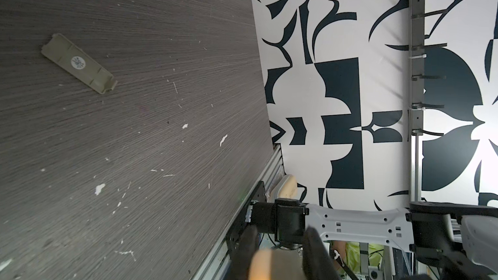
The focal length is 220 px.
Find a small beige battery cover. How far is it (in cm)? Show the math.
Position in the image: (61, 50)
Opposite edges: (72, 74), (88, 55)
Apparent size = sqrt((88 - 72)^2 + (74 - 55)^2) = 25 px
Physical size ≈ 2.3 cm
Distance = focal length * physical size / apparent size = 220 * 2.3 / 25 = 20.2 cm
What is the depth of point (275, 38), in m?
0.708
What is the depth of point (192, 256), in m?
0.339
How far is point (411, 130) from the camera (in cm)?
65.0
